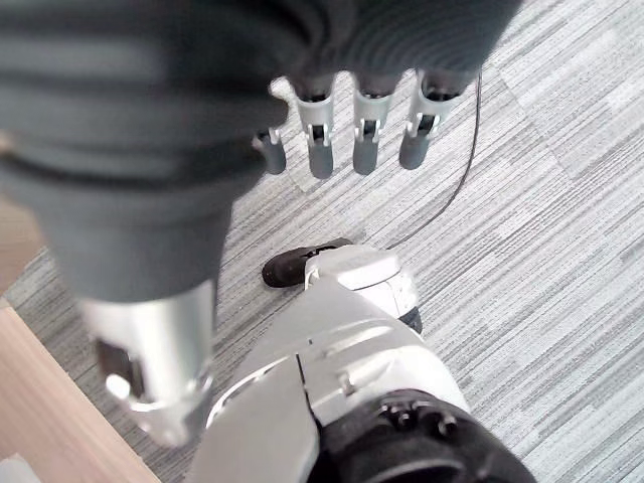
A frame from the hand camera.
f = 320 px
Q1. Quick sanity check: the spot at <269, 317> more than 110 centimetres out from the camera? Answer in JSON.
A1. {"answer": false}

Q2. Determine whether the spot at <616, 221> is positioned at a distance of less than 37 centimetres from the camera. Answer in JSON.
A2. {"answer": false}

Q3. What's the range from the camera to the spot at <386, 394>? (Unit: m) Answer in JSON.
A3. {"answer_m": 0.102}

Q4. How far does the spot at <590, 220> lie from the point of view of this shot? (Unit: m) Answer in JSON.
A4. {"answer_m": 0.617}

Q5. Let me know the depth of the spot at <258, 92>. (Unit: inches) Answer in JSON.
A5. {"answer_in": 2.1}

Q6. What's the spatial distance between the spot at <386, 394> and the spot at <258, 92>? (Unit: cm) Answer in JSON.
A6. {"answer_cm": 9.3}

